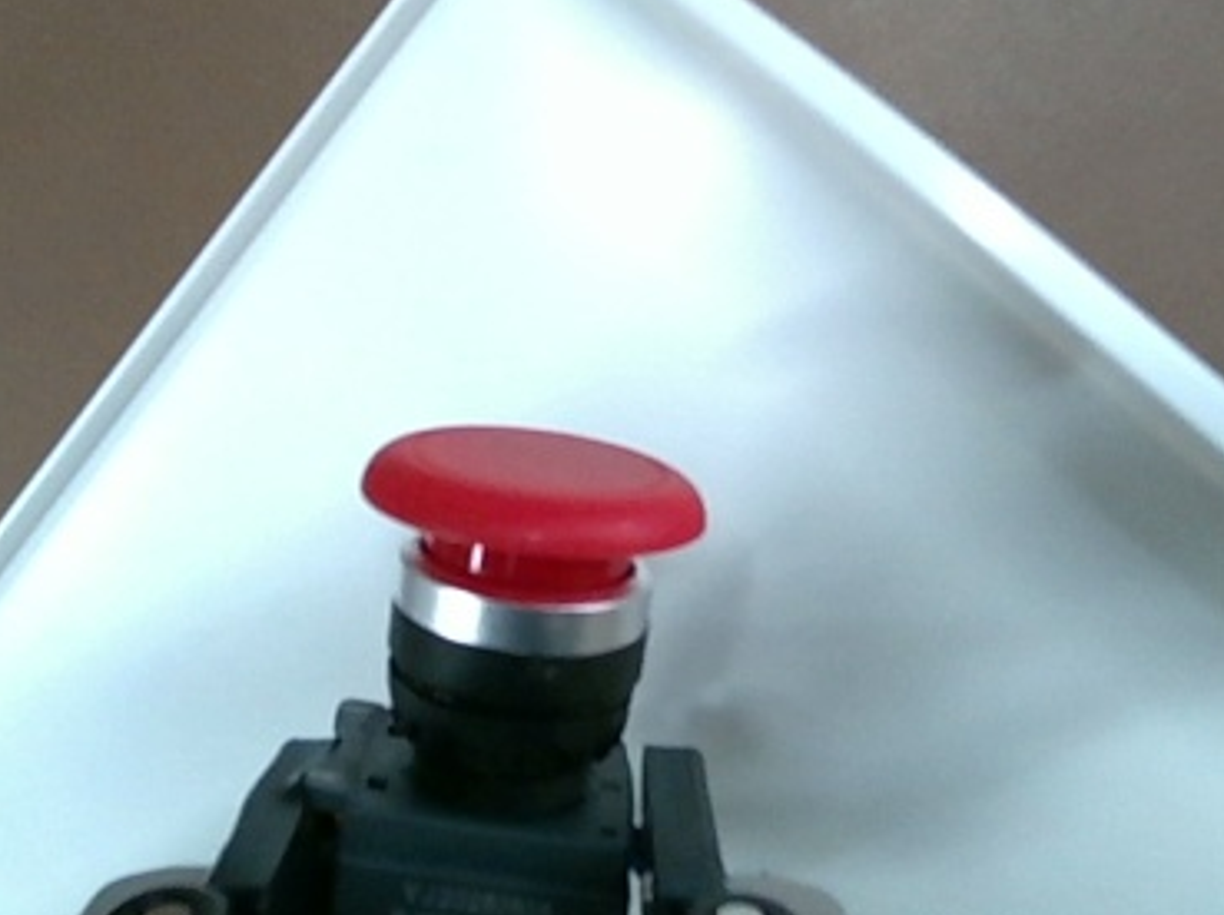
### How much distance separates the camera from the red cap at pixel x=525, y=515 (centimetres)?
about 14.2 cm

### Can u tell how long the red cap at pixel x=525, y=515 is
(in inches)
about 1.4 in

